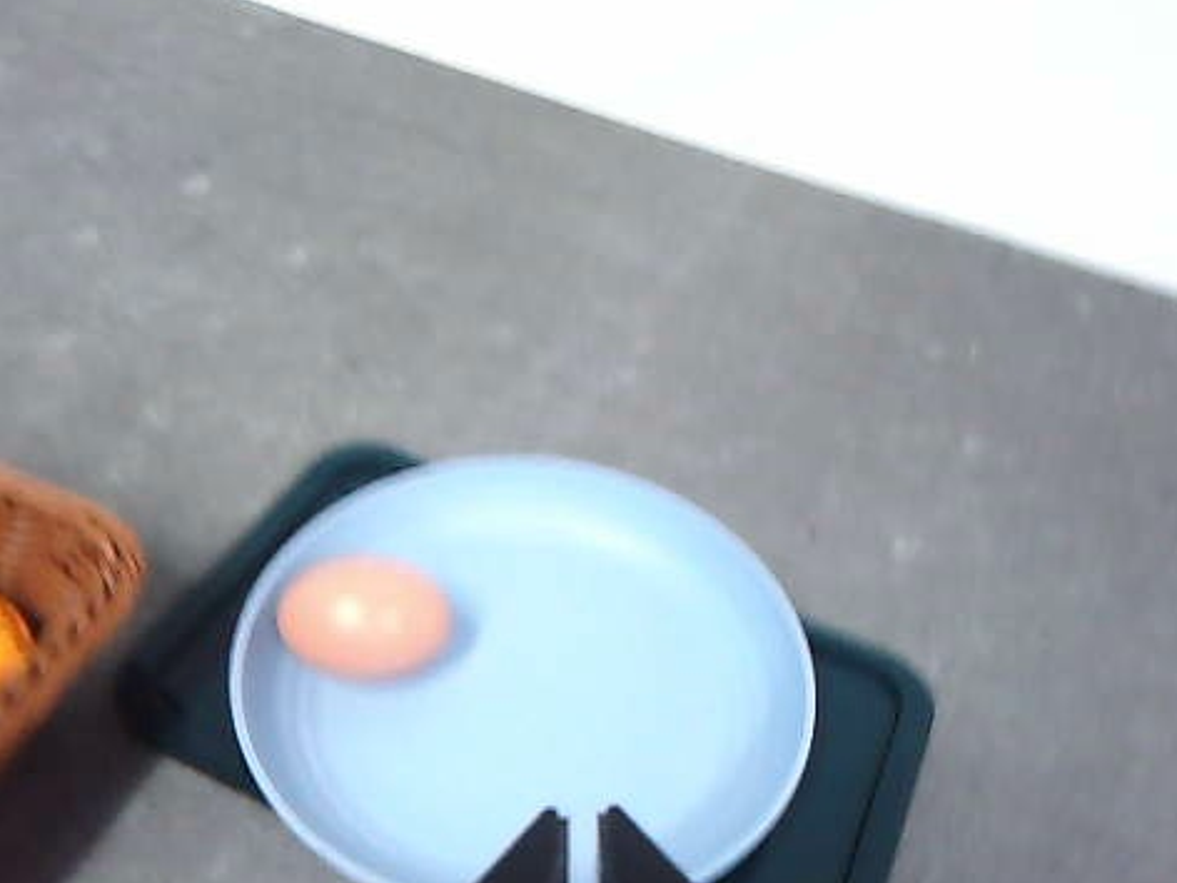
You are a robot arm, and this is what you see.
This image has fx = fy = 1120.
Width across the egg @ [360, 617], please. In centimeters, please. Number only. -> 4.2
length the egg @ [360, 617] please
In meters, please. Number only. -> 0.059
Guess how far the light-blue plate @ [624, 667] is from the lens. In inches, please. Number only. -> 16.6
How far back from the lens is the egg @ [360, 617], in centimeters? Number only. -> 38.5
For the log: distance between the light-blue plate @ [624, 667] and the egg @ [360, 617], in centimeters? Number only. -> 10.1
